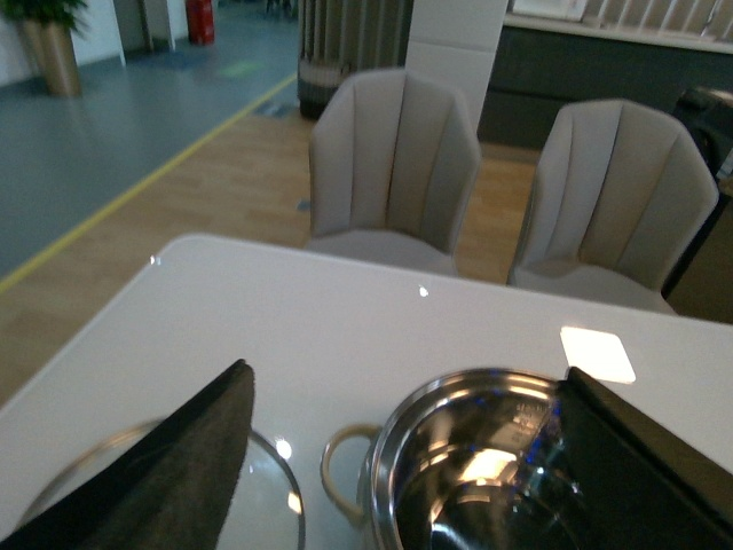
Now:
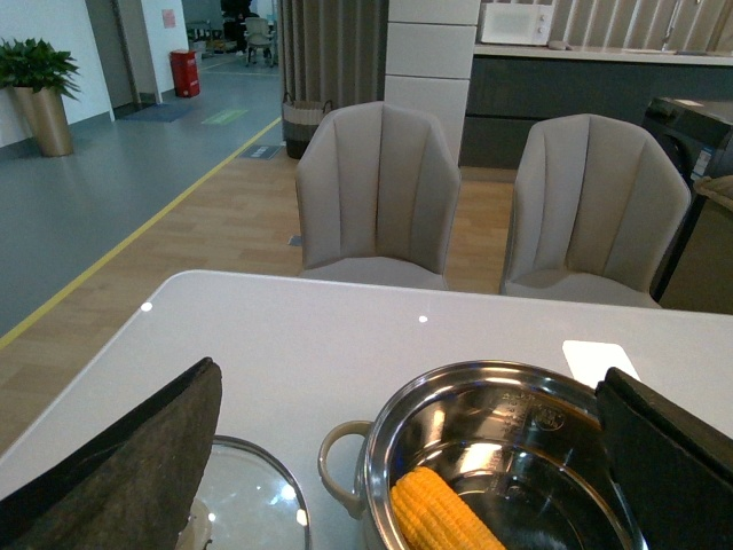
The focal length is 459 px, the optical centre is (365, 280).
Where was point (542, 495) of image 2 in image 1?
[550, 513]
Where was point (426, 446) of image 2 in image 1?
[432, 449]
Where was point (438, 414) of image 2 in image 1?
[447, 417]
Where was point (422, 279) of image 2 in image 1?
[430, 259]
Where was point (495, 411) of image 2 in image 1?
[508, 421]
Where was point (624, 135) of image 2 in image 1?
[657, 127]
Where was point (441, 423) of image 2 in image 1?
[450, 427]
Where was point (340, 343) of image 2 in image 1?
[346, 325]
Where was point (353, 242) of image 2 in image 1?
[363, 214]
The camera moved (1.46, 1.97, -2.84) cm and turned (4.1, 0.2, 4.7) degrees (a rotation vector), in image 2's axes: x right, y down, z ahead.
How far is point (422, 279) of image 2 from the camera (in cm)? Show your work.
Match in image 1: (430, 259)
Lens distortion: small
With the camera's turn undone = (430, 259) rotated by (-4.1, -0.2, -4.7) degrees = (428, 287)
Disparity in y = 287 - 279 = 8 px, too small to triangulate
Depth: about 138.3 cm
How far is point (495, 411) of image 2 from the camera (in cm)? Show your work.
Match in image 1: (508, 421)
Lens distortion: small
With the camera's turn undone = (508, 421) rotated by (-4.1, -0.2, -4.7) degrees = (522, 445)
Disparity in y = 445 - 411 = 34 px
Pixels from centre = 445 - 280 = 165 px
Depth = (focal length * move down - pixels from centre * move ahead) / disparity = (459 * 1.97 - 165 * (-2.84)) / 34 = (904.23 - (-468.6)) / 34 = 1372.83 / 34 = 40.4 cm
